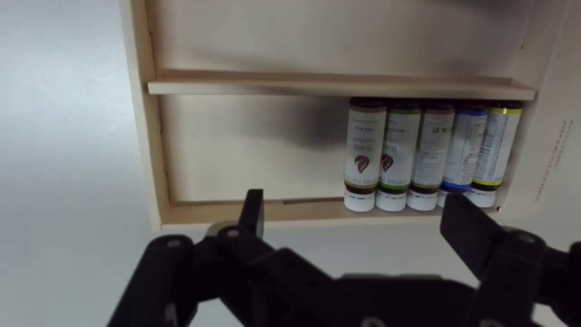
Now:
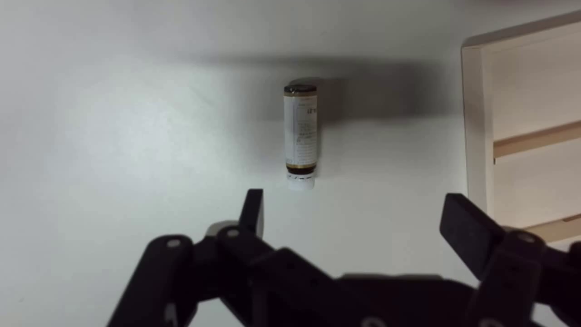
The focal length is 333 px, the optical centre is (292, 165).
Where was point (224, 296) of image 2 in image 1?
on the gripper
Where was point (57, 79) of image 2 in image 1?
out of view
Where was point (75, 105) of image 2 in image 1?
out of view
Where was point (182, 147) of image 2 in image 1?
out of view
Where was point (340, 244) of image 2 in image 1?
out of view
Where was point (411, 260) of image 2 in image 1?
[78, 235]
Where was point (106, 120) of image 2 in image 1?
out of view
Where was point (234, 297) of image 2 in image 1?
on the gripper
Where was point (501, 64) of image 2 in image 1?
out of view
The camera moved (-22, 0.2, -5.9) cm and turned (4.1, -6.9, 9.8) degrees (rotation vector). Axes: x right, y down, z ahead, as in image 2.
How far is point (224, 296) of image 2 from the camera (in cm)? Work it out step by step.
Same point in image 1: it moves with the camera, so can't triangulate
Depth ≈ 11.6 cm
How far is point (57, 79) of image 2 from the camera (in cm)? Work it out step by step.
Same point in image 1: out of view, so can't triangulate
Depth ≈ 23.1 cm
